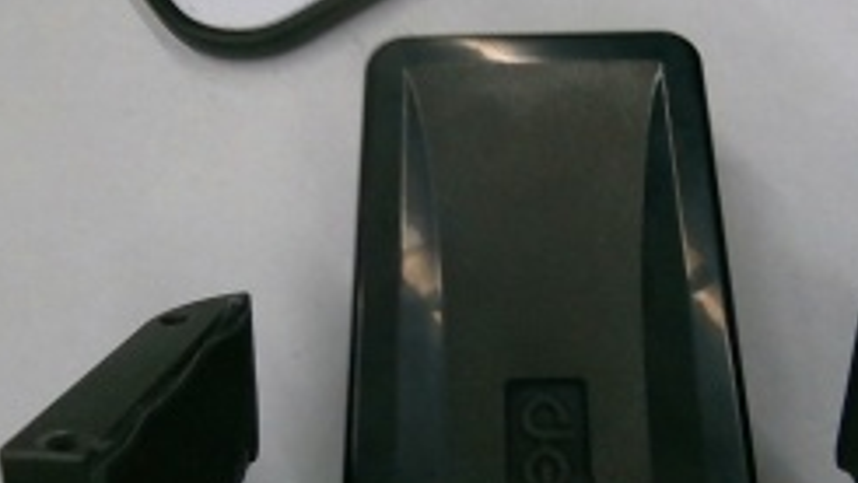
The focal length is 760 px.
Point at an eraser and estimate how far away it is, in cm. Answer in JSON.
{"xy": [544, 386], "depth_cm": 9.1}
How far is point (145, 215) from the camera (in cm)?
13.1
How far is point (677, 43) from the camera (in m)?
0.11
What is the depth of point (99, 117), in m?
0.14
